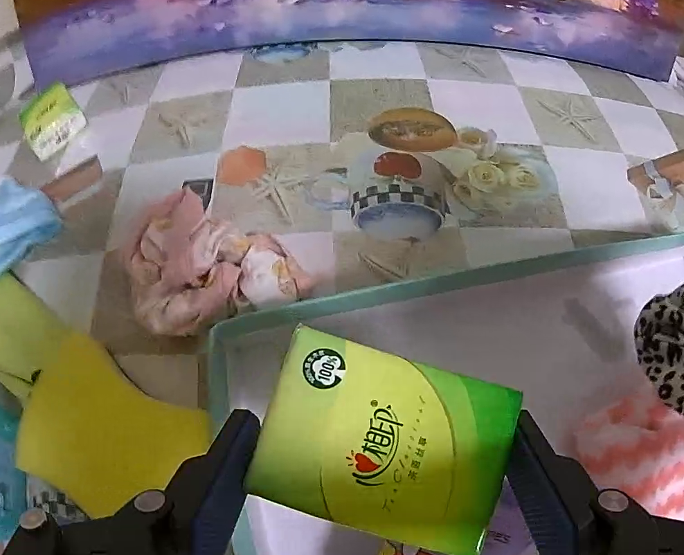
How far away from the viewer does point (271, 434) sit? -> roughly 0.098 meters
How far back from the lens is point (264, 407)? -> roughly 0.175 meters
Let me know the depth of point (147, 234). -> roughly 0.201 meters
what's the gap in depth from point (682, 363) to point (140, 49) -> roughly 0.155 meters
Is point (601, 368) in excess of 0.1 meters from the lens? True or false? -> true
